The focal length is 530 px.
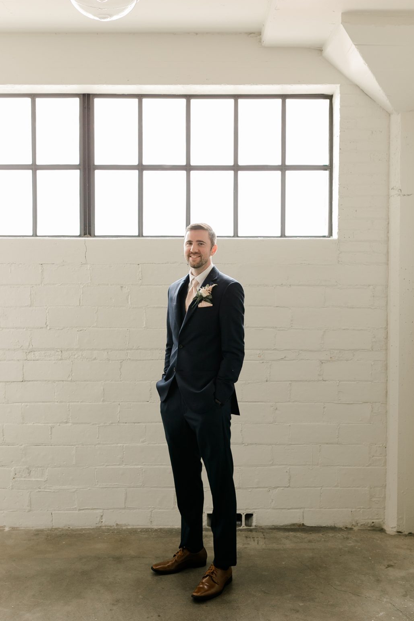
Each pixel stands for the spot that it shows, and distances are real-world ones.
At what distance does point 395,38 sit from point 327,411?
214 centimetres

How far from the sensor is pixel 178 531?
3280 mm

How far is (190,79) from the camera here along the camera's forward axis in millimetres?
3248

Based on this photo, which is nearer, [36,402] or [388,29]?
[388,29]

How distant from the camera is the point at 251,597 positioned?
253cm

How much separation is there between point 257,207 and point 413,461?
1.84 m

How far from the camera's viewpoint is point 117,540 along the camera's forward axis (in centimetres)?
316

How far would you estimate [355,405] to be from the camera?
3300 mm

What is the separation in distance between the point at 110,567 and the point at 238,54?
305cm

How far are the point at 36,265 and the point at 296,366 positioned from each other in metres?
1.74

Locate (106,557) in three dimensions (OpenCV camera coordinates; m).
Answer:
(-0.56, 1.36, 2.94)

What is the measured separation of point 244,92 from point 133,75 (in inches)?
27.5

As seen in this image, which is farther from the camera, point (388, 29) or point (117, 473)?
point (117, 473)

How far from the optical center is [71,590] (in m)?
2.60

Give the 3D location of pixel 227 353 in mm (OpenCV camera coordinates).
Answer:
(94, 201, 2480)

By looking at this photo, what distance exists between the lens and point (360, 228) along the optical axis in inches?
129

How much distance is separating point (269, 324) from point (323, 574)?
4.59ft

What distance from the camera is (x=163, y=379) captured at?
8.91ft

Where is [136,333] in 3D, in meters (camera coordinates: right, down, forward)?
(-0.44, 0.14, 3.30)

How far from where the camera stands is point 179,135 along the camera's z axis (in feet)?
11.2
